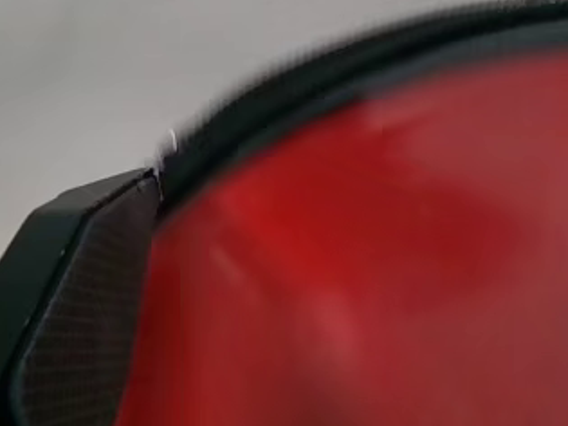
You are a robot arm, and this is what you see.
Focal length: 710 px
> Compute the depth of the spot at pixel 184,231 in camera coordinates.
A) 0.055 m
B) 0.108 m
B
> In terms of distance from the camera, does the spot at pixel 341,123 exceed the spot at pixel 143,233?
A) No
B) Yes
B
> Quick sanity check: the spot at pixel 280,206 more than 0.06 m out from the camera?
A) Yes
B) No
A
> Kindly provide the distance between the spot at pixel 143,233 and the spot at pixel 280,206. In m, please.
0.024 m
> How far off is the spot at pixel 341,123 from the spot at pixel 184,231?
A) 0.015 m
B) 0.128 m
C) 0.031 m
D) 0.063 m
C
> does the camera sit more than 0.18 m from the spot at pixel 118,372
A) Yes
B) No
B
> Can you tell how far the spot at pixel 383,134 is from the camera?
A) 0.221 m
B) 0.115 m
B
